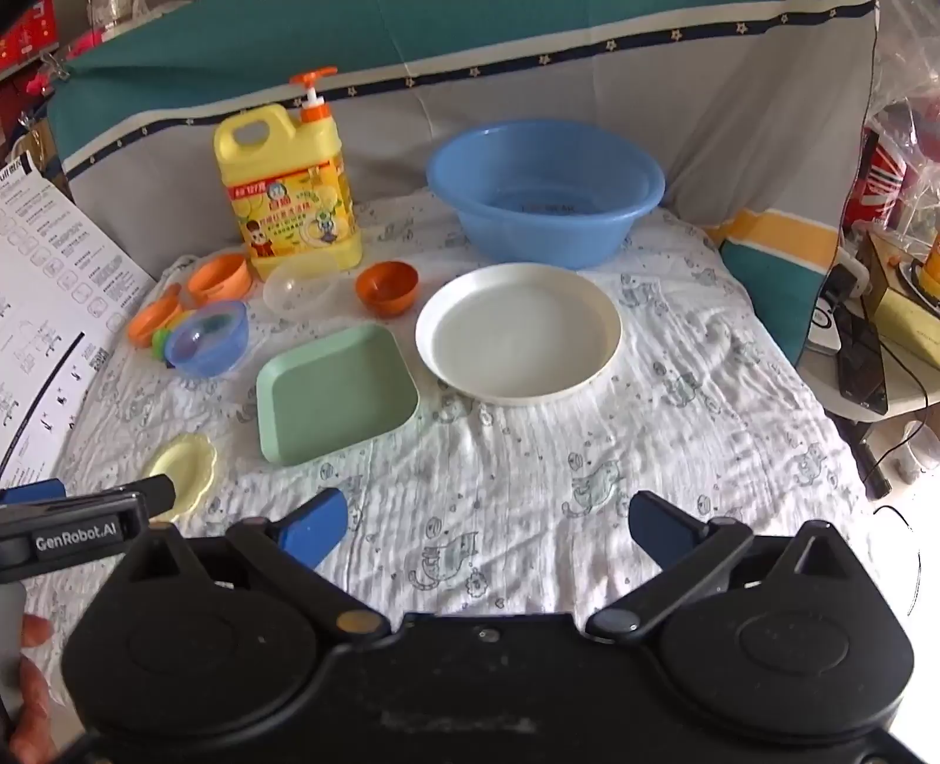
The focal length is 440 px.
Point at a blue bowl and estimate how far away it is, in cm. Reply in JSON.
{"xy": [553, 192], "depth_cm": 57.5}
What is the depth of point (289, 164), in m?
0.401
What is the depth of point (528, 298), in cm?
44.6
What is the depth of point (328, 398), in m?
0.374
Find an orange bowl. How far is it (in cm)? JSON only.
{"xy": [386, 287], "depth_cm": 45.5}
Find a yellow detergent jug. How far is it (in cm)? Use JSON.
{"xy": [285, 181], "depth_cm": 41.5}
